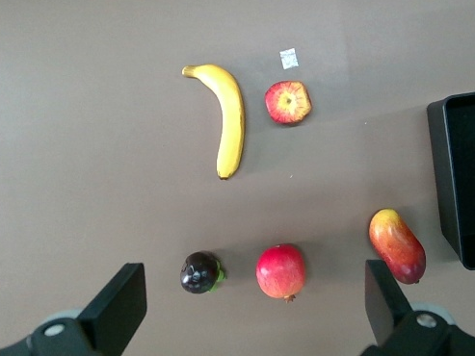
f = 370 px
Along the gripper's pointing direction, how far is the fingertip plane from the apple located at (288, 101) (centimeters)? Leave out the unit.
38.6
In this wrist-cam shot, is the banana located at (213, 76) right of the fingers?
no
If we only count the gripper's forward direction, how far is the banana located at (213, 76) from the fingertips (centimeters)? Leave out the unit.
42.6
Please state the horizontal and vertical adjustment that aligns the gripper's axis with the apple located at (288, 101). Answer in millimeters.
20 to the right, 69 up
